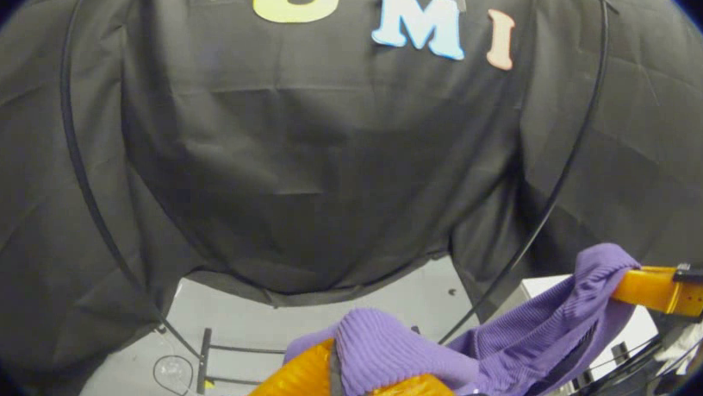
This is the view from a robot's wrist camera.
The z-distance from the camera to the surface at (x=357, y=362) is 3.6 inches.
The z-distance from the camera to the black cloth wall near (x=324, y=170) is 35.1 inches.
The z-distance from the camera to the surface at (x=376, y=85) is 31.6 inches.
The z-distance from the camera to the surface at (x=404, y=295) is 45.4 inches.
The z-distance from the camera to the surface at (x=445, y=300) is 44.8 inches.
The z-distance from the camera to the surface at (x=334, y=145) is 34.0 inches.
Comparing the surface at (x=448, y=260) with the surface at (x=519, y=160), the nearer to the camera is the surface at (x=519, y=160).
